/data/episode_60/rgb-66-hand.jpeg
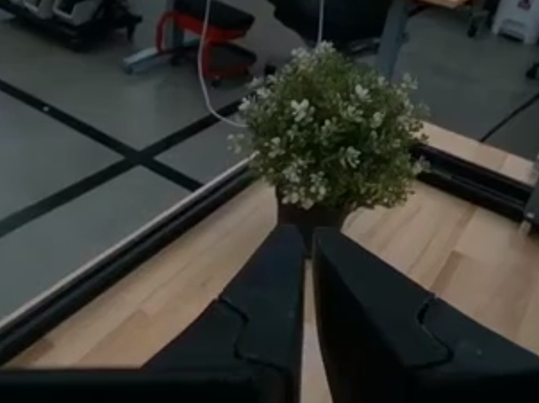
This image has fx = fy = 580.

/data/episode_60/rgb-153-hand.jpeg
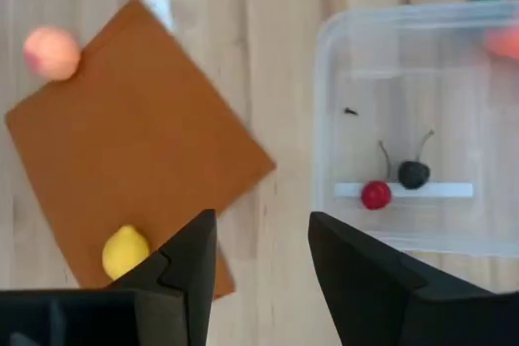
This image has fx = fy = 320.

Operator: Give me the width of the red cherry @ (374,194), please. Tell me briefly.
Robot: Around 2.4 cm, I'd say.
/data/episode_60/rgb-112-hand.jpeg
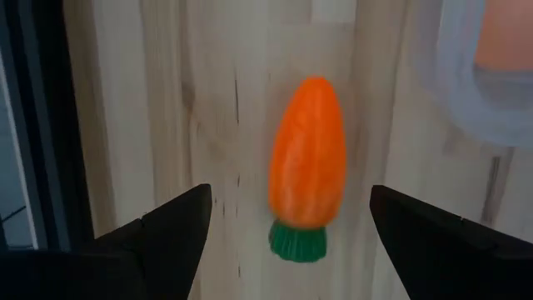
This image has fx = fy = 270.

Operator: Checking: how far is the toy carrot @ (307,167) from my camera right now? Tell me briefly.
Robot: Approximately 12.1 cm.
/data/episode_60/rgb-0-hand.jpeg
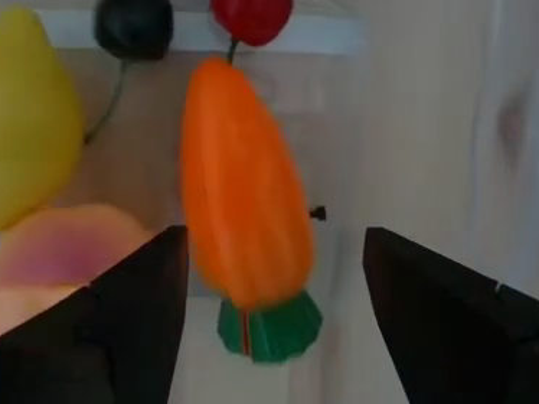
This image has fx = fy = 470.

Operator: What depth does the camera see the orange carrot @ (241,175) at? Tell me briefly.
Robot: Around 11.7 cm.
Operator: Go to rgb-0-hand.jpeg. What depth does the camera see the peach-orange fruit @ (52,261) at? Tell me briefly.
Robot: It's 11.9 cm away.
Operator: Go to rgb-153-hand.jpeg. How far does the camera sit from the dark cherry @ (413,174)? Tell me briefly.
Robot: Maybe 26.4 cm.
